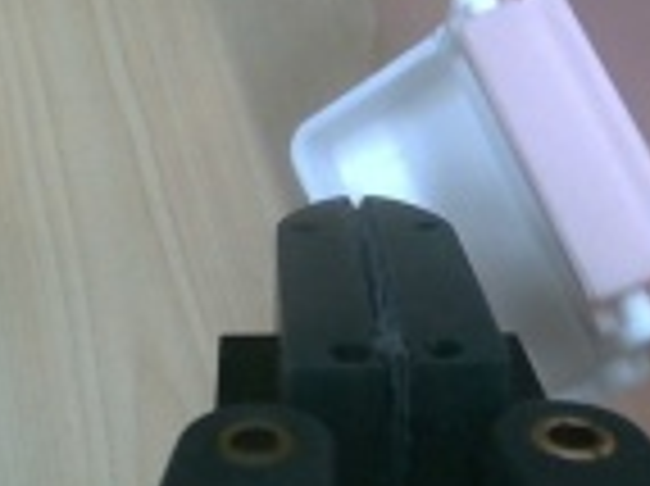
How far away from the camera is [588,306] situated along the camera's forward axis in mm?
91

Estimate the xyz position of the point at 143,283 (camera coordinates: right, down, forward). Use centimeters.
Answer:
(-4.3, 1.0, 23.3)

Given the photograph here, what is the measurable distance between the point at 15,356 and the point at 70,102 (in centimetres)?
6.7

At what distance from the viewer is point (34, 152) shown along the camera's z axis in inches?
9.72

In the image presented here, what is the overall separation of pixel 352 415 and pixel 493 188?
3.3 cm

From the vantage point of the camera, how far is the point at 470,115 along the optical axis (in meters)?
0.106

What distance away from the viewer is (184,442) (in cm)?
7.2

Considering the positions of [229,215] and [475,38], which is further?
[229,215]

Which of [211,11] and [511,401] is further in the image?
[211,11]

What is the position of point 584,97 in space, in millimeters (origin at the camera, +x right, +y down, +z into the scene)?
(25, -14, 96)

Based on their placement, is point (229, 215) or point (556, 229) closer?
point (556, 229)

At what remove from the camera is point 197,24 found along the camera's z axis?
253mm

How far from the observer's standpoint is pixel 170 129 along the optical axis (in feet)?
0.803

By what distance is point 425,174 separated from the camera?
116 millimetres

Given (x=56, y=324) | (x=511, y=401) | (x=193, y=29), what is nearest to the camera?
(x=511, y=401)

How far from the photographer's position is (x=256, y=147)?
24.1 cm

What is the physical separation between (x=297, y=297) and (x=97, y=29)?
185 mm

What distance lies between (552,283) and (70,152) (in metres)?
0.174

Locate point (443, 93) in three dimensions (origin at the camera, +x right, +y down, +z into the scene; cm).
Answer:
(1.3, -1.7, 11.1)

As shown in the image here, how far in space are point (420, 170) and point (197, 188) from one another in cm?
12.9

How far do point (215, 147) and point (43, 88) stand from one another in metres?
0.050

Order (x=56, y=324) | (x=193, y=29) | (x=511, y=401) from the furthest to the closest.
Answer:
(x=193, y=29)
(x=56, y=324)
(x=511, y=401)

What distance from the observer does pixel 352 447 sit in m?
0.082
